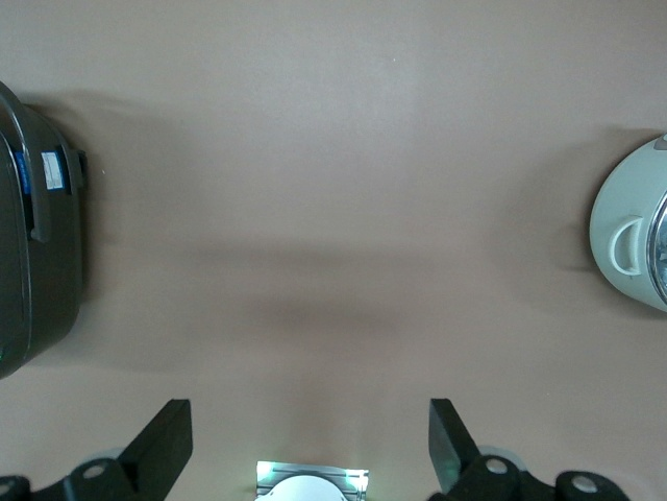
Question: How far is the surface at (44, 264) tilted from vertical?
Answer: 3 degrees

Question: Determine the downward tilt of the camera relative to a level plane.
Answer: 77 degrees

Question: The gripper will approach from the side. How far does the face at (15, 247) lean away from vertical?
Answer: 22 degrees

